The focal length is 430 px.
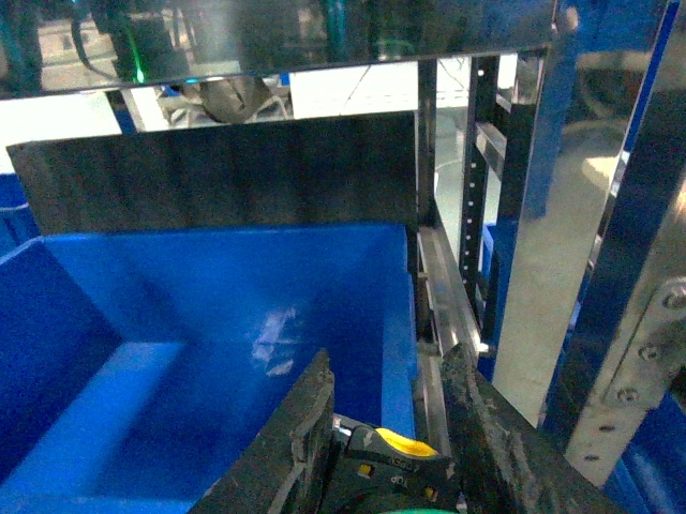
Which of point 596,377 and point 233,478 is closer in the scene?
point 233,478

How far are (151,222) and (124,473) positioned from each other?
282 millimetres

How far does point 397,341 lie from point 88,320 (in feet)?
1.605

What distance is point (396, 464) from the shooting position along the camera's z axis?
0.292 ft

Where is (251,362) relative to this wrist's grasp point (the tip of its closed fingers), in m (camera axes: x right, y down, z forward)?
(-0.137, 0.101, 0.447)

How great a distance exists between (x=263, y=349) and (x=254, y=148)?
25.8 centimetres

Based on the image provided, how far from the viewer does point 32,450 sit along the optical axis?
46.7 centimetres

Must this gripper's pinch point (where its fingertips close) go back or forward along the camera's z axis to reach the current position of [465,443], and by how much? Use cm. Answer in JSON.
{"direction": "back", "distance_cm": 2.0}

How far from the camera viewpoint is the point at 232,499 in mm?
60

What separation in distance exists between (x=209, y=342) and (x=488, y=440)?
56.7 centimetres

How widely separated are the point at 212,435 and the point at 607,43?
47.2cm

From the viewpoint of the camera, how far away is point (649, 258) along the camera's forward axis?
0.752 ft

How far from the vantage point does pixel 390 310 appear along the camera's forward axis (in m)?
0.331

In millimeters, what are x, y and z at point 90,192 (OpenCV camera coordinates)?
(-316, -89, 520)

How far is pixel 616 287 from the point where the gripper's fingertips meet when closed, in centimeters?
20.6

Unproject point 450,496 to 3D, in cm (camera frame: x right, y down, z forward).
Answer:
(2.0, 4.7, 8.7)

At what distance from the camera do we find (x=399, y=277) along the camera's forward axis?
387 mm

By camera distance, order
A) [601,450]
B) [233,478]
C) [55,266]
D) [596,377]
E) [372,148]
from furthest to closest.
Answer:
[55,266] → [372,148] → [601,450] → [596,377] → [233,478]

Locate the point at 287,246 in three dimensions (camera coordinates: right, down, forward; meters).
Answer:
(-0.075, -0.022, 0.505)

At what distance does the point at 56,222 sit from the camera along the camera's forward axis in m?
0.545

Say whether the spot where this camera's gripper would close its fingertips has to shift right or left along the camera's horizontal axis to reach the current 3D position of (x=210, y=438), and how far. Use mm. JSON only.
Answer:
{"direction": "left", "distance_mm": 160}

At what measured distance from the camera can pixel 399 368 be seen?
0.933ft

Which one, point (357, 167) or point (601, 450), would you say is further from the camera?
point (357, 167)

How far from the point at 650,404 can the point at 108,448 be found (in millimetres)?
507

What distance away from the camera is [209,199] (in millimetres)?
506

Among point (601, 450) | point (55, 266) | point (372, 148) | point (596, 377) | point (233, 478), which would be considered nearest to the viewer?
point (233, 478)
